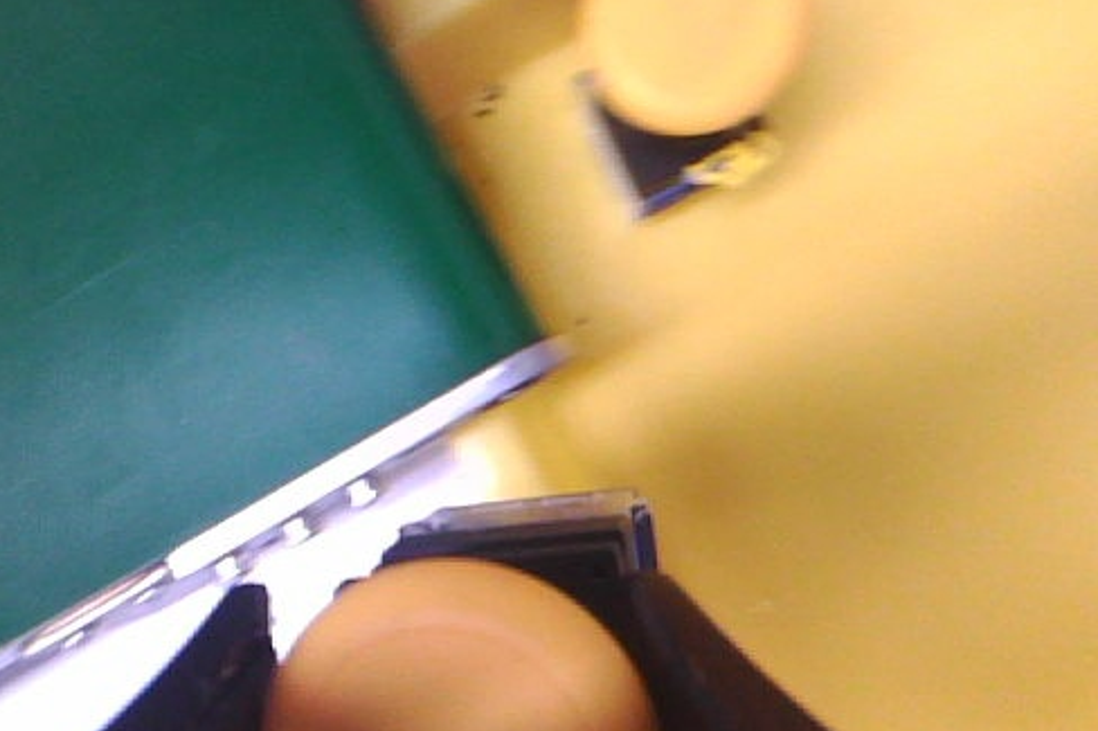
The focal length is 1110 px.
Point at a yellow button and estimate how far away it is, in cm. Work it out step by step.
Position in the image: (698, 7)
Edges: (579, 25), (806, 25)
Span in the image = 806 − 579 = 227 px
Actual span ≈ 3.9 cm
Distance from the camera = focal length × actual span ÷ span in the image = 1110 × 3.9 ÷ 227 = 19.1 cm
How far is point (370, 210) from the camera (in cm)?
20.7
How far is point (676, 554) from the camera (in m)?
0.261
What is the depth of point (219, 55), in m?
0.210
